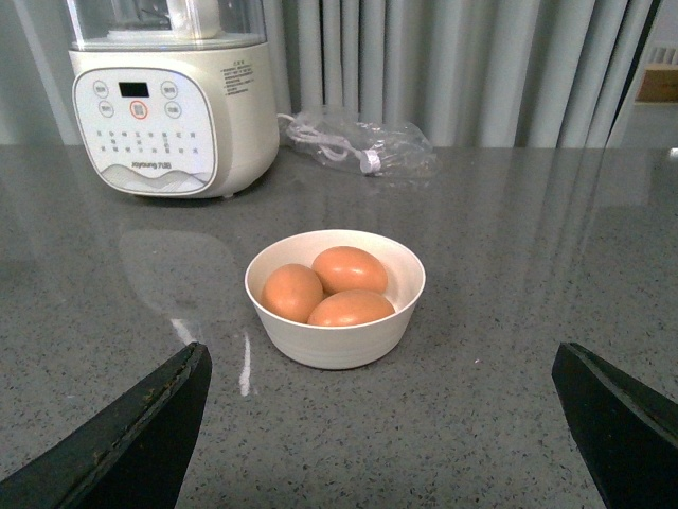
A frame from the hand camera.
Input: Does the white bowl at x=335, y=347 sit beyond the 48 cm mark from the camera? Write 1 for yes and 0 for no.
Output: 0
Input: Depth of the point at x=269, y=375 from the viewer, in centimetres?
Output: It's 26.1 cm away.
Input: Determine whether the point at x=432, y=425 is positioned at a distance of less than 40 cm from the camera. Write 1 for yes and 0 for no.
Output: 1
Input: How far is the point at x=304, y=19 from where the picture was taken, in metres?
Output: That's 0.610 m.
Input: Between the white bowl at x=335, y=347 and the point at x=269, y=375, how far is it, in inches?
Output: The distance is about 2.0 in.
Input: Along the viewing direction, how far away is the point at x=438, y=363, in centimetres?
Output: The camera is 26.8 cm from the point at x=438, y=363.
